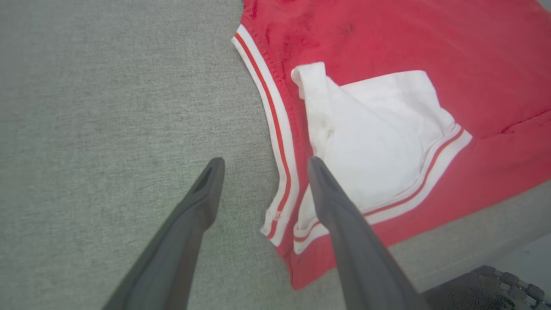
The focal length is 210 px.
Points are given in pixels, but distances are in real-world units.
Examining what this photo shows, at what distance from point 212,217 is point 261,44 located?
13.9cm

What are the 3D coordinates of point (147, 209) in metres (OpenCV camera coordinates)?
(-0.078, 0.037, 0.128)

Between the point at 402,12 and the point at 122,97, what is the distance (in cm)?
27.4

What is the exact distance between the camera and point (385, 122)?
14.9 centimetres

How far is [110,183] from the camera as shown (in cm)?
12.8

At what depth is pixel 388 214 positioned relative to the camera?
14.1 cm

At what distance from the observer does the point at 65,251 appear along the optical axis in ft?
0.378

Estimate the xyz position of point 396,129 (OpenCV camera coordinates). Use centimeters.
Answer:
(8.6, -1.3, 14.9)

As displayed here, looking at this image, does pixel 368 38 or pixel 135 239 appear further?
pixel 368 38

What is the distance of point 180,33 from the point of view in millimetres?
170

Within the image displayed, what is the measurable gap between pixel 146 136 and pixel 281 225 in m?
0.105

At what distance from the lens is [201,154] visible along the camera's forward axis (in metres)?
0.141

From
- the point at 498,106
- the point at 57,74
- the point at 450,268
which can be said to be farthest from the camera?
the point at 498,106

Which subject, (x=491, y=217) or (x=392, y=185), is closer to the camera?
(x=392, y=185)

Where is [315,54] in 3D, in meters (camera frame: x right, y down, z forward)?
(0.033, -0.079, 0.176)

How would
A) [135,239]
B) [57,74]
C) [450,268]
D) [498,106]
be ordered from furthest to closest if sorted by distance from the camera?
[498,106] → [450,268] → [57,74] → [135,239]

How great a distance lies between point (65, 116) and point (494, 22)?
43.6 centimetres

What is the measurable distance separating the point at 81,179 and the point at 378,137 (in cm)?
19.2

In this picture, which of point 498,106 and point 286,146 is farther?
point 498,106

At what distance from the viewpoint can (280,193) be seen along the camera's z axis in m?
0.132

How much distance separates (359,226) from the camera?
6.8cm

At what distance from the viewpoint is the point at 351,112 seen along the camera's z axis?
143mm

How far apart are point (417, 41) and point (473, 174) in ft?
0.444
